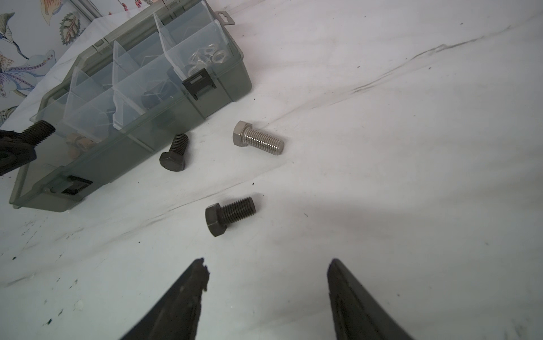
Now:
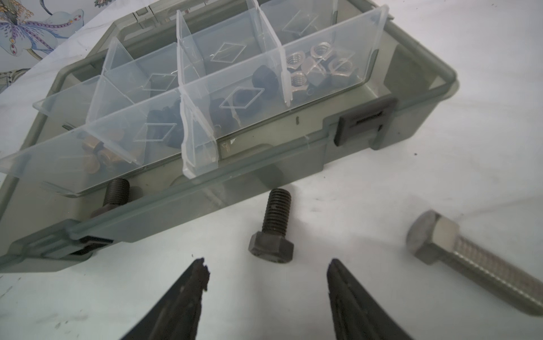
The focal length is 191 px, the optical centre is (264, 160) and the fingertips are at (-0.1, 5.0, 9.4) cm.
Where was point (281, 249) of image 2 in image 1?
[172, 157]
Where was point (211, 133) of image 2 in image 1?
[144, 113]
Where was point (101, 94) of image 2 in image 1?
[71, 103]
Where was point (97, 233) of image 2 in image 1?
[78, 172]
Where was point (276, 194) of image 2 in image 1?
[177, 135]
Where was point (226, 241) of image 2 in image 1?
[156, 170]
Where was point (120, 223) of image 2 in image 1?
[89, 163]
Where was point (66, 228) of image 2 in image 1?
[60, 170]
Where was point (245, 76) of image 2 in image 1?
[161, 74]
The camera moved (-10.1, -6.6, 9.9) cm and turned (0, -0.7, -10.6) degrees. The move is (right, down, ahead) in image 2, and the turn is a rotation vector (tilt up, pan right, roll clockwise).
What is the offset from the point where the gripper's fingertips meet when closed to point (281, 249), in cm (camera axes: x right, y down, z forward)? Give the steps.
Match in image 1: (172, 157)
Lens distortion: small
Corrected for the turn = (172, 157) rotated by (0, 0.7, 10.6) degrees = (177, 140)
Parallax in y = 140 − 249 = -109 px
Pixels from centre = 140 − 160 = -20 px
Depth = (focal length × move down − pixels from centre × move ahead) ÷ parallax = (191 × (-6.6) − (-20) × 9.9) ÷ (-109) = (-1260.6 − (-198)) ÷ (-109) = -1062.6 ÷ (-109) = 9.7 cm
Right of the camera ≈ 0.9 cm
Down from the camera ≈ 4.3 cm
Offset = (right, down, depth) − fingertips = (0.9, 4.3, 9.7) − (-0.1, 5.0, 9.4) = (1.0, -0.7, 0.3) cm
If I closed now, would that point be between the fingertips? maybe
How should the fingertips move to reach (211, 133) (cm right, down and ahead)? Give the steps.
Match in image 1: (144, 113)
Lens distortion: small
Corrected for the turn = (144, 113) rotated by (0, 0.7, 10.6) degrees = (158, 92)
Parallax in x = 158 − 211 = -53 px
Pixels from centre = 158 − 264 = -106 px
Depth = (focal length × move right − pixels from centre × move ahead) ÷ parallax = (191 × (-10.1) − (-106) × 9.9) ÷ (-53) = (-1929.1 − (-1049.4)) ÷ (-53) = -879.7 ÷ (-53) = 16.6 cm
Right of the camera = (x − centre x) × depth ÷ focal length = (211 − 264) × 16.6 ÷ 191 = -4.6 cm
Down from the camera = (y − centre y) × depth ÷ focal length = (133 − 160) × 16.6 ÷ 191 = -2.3 cm
Offset = (right, down, depth) − fingertips = (-4.6, -2.3, 16.6) − (-0.1, 5.0, 9.4) = (-4.5, -7.3, 7.2) cm
If I closed now, would that point be between the fingertips? no
